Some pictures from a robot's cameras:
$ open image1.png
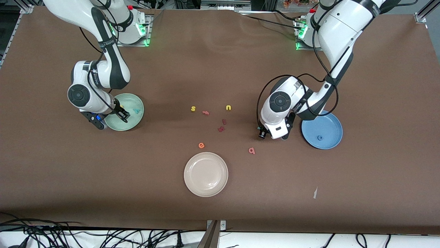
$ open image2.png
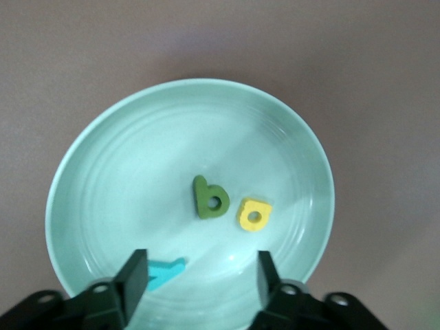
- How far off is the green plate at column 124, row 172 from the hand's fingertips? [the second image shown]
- Roughly 8.1 cm
